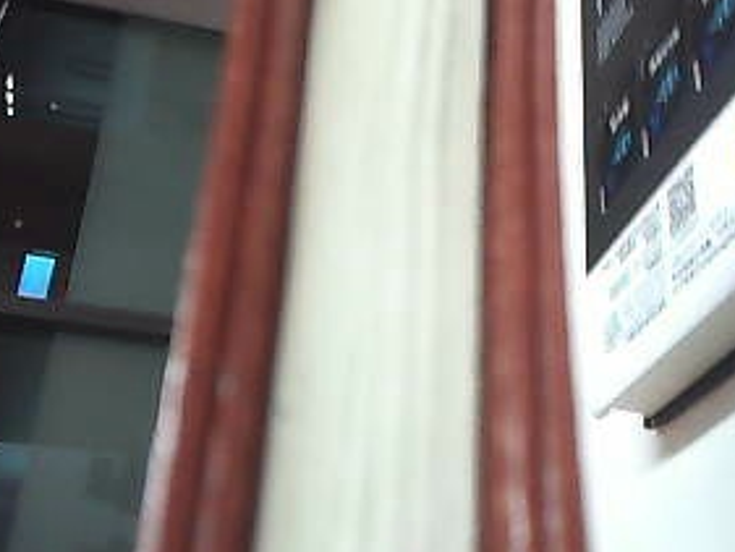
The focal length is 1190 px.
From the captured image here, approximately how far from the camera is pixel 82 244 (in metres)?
3.40

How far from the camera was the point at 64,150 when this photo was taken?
11.581 feet

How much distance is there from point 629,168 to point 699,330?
7.9cm

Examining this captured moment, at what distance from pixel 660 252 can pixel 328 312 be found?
29.3 cm

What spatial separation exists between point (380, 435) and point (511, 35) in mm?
27

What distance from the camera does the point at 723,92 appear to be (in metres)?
0.32

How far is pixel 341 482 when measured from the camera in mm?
59

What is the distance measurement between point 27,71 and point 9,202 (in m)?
0.43

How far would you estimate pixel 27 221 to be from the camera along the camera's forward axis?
11.248ft

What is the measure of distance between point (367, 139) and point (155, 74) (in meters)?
3.69

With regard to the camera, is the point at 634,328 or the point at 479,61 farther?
the point at 634,328

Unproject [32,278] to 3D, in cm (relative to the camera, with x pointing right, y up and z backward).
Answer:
(-91.0, -0.5, -336.2)

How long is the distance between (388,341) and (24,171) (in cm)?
358.0

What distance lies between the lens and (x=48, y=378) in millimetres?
3239

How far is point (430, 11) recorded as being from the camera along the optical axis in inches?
2.88

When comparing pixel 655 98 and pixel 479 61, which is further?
pixel 655 98

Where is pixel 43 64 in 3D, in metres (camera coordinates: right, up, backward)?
(-0.960, 0.632, -3.640)

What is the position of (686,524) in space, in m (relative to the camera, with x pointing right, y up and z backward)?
(0.096, -0.075, -0.352)

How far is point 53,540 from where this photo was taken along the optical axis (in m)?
3.07

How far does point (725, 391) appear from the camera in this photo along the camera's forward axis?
0.34m

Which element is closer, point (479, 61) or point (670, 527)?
point (479, 61)
